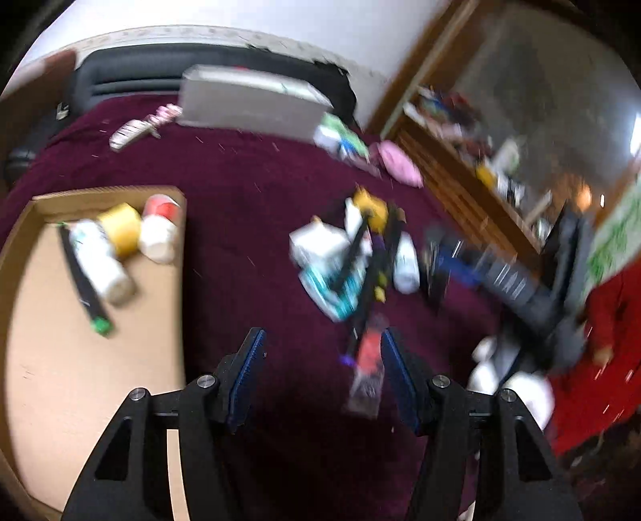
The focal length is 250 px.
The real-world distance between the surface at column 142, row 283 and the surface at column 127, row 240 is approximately 4 centimeters.
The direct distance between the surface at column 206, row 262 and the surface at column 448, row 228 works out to 50 centimeters.
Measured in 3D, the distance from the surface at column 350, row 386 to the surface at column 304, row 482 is 10 centimeters.
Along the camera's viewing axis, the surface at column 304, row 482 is 13 centimeters out.
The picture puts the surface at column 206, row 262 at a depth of 22 centimeters.
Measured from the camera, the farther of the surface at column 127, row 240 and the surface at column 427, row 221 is the surface at column 427, row 221.
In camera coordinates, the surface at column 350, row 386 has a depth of 20 centimeters.
